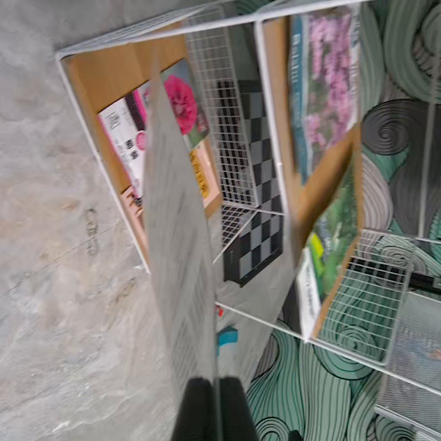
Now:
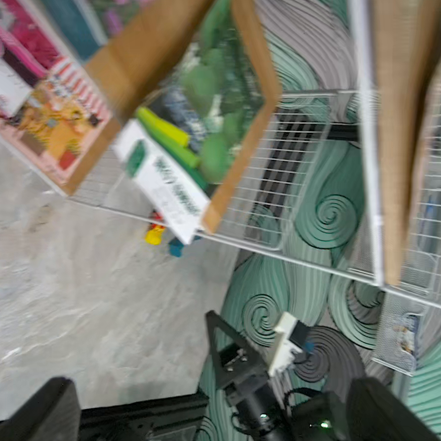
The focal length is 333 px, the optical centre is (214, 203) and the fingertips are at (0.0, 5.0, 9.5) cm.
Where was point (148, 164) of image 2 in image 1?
[304, 267]
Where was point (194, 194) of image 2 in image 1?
[315, 300]
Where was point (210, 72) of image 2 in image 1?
[339, 204]
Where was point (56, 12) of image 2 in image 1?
[297, 151]
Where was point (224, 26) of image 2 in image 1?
[351, 173]
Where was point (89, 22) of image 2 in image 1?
[308, 160]
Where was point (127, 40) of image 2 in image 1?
[315, 173]
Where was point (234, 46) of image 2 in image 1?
[351, 188]
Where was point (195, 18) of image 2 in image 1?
[343, 165]
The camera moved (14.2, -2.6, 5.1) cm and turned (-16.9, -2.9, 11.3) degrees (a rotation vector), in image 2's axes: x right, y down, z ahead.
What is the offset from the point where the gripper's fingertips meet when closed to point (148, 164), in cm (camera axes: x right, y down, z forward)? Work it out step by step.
In image 1: (304, 267)
Lens distortion: small
Without the rotation = (304, 267) rotated by (16.9, 2.9, -11.3) degrees = (323, 148)
Parallax in x = 323 − 148 = 175 px
Pixels from centre = 323 − 214 = 109 px
Depth = (focal length × move right − pixels from centre × move ahead) ÷ parallax = (333 × 14.2 − 109 × 5.1) ÷ 175 = (4728.6 − 555.9) ÷ 175 = 4172.7 ÷ 175 = 23.8 cm
Right of the camera ≈ -4.8 cm
Down from the camera ≈ -2.6 cm
From the fingertips = (right, down, depth) − fingertips = (-4.8, -2.6, 23.8) − (0.0, 5.0, 9.5) = (-4.8, -7.6, 14.3) cm
Is that point where the fingertips would close? no
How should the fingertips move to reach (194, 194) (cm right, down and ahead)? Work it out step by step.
In image 1: (315, 300)
Lens distortion: small
Without the rotation = (315, 300) rotated by (16.9, 2.9, -11.3) degrees = (337, 178)
Parallax in x = 337 − 194 = 143 px
Pixels from centre = 337 − 214 = 123 px
Depth = (focal length × move right − pixels from centre × move ahead) ÷ parallax = (333 × 14.2 − 123 × 5.1) ÷ 143 = (4728.6 − 627.3) ÷ 143 = 4101.3 ÷ 143 = 28.7 cm
Right of the camera = (x − centre x) × depth ÷ focal length = (194 − 214) × 28.7 ÷ 333 = -1.7 cm
Down from the camera = (y − centre y) × depth ÷ focal length = (194 − 203) × 28.7 ÷ 333 = -0.8 cm
From the fingertips = (right, down, depth) − fingertips = (-1.7, -0.8, 28.7) − (0.0, 5.0, 9.5) = (-1.7, -5.8, 19.2) cm
Is that point where the fingertips would close? no
